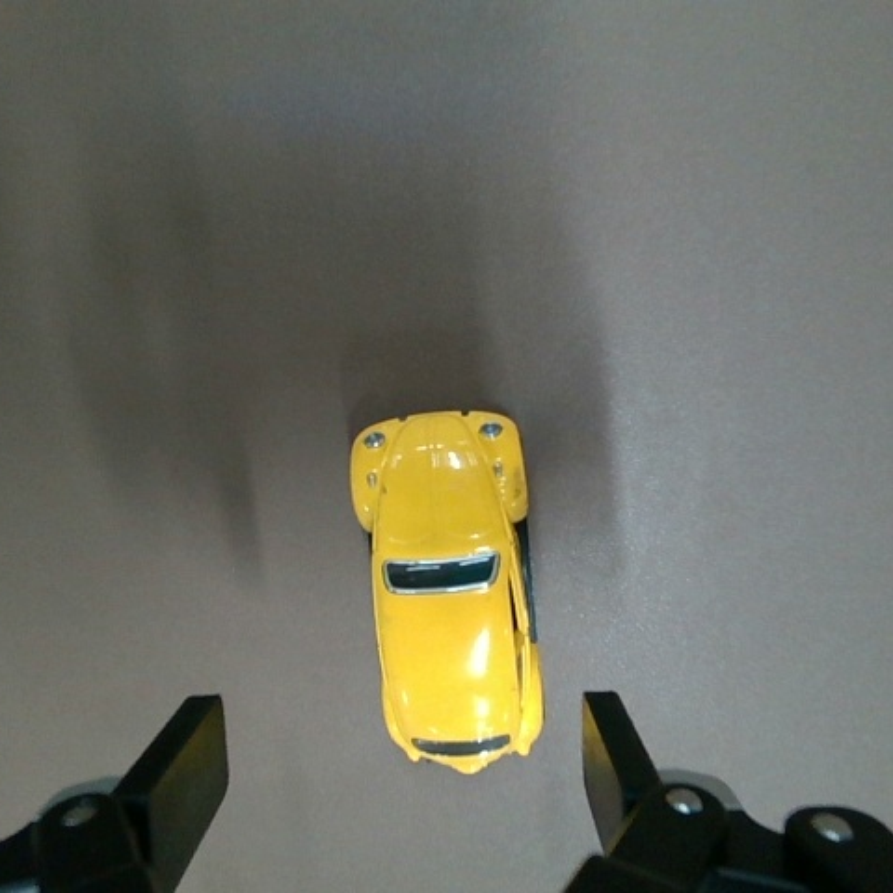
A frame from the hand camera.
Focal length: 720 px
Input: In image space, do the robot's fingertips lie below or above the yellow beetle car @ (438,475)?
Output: The robot's fingertips appear below the yellow beetle car @ (438,475) in the image.
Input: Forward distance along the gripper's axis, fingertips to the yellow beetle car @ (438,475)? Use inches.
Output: The yellow beetle car @ (438,475): 1 inch.
